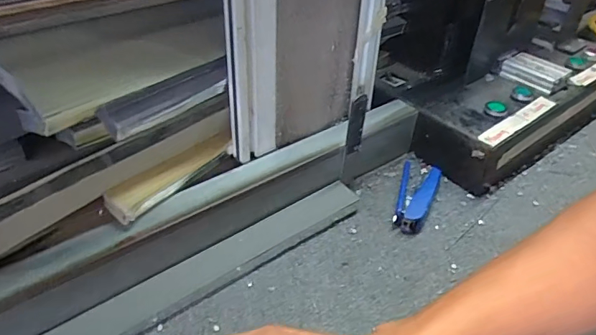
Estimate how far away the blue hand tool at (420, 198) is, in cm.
57.1
